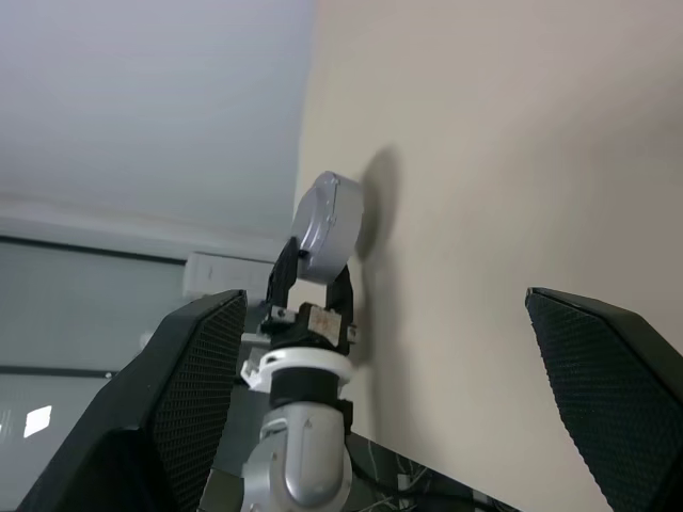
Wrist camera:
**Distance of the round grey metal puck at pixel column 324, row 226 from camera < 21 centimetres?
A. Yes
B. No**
B

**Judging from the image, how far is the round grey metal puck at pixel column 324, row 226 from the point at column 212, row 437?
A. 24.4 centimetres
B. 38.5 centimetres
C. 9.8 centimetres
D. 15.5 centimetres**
A

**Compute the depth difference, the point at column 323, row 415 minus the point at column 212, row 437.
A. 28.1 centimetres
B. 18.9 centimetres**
B

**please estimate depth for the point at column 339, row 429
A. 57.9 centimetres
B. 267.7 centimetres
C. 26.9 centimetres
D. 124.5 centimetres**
C

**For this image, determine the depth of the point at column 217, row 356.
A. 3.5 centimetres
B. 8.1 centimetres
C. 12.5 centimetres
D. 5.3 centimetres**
B

